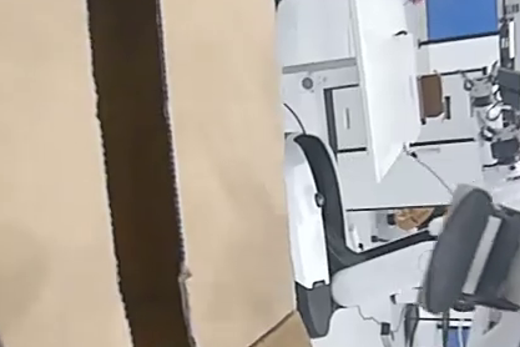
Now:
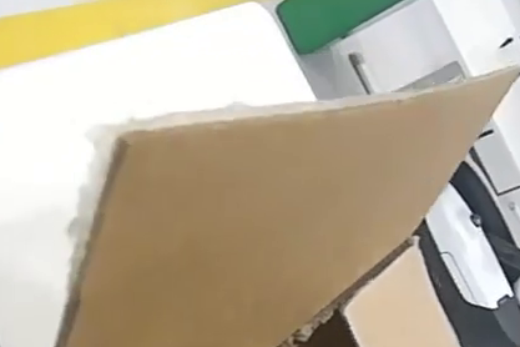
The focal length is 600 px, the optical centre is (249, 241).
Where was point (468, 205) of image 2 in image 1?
[316, 183]
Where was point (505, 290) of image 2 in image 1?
[323, 275]
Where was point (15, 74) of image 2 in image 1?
out of view
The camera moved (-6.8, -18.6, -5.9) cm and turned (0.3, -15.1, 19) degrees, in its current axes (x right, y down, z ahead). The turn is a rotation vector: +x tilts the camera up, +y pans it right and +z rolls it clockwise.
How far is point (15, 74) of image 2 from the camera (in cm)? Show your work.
Match in image 1: out of view, so can't triangulate
Depth by eye ≈ 38.1 cm
